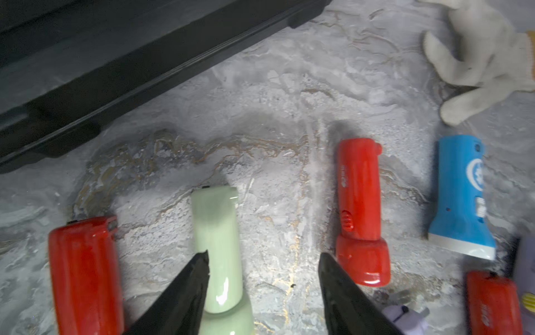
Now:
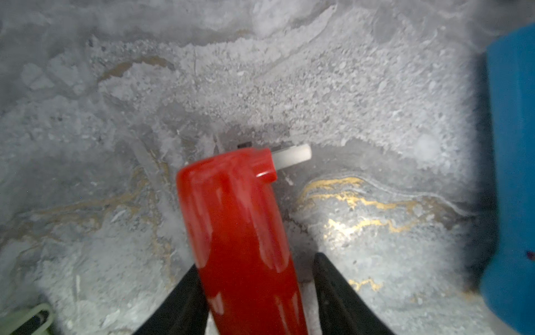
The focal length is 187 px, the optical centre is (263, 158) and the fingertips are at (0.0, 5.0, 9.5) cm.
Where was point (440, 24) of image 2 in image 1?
[426, 125]
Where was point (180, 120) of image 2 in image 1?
[330, 121]
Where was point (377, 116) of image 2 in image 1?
[402, 150]
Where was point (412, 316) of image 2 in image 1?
[401, 243]
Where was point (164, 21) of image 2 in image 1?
[336, 81]
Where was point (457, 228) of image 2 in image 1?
[422, 206]
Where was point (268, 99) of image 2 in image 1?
[366, 127]
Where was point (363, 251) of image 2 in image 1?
[388, 206]
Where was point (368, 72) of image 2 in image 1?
[402, 132]
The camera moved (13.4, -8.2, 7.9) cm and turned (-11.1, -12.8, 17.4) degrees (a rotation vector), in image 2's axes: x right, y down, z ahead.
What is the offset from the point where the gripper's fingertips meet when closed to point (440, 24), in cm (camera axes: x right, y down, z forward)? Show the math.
In image 1: (426, 125)
Lens distortion: small
Corrected for the turn = (426, 125) rotated by (11.1, 12.8, -17.4) degrees = (509, -5)
Shift in x = 509 - 440 = 69 px
Pixels from centre = 509 - 263 = 246 px
Depth = (focal length · move right - pixels from centre · move ahead) / shift = (187 · 13.4 - 246 · 7.9) / 69 = (2505.8 - 1943.4) / 69 = 562.4 / 69 = 8.2 cm
Right of the camera ≈ 7.8 cm
Down from the camera ≈ -5.5 cm
Offset = (right, down, depth) - fingertips = (7.8, -5.5, 8.2) - (0.0, 5.0, 9.5) = (7.8, -10.5, -1.3) cm
Between the fingers? no
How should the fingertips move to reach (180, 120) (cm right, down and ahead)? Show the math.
In image 1: (330, 121)
Lens distortion: small
Corrected for the turn = (330, 121) rotated by (11.1, 12.8, -17.4) degrees = (365, 45)
Shift in x = 365 - 180 = 185 px
Pixels from centre = 365 - 263 = 102 px
Depth = (focal length · move right - pixels from centre · move ahead) / shift = (187 · 13.4 - 102 · 7.9) / 185 = (2505.8 - 805.8) / 185 = 1700 / 185 = 9.2 cm
Right of the camera ≈ -4.1 cm
Down from the camera ≈ -1.7 cm
Offset = (right, down, depth) - fingertips = (-4.1, -1.7, 9.2) - (0.0, 5.0, 9.5) = (-4.1, -6.7, -0.3) cm
Between the fingers? no
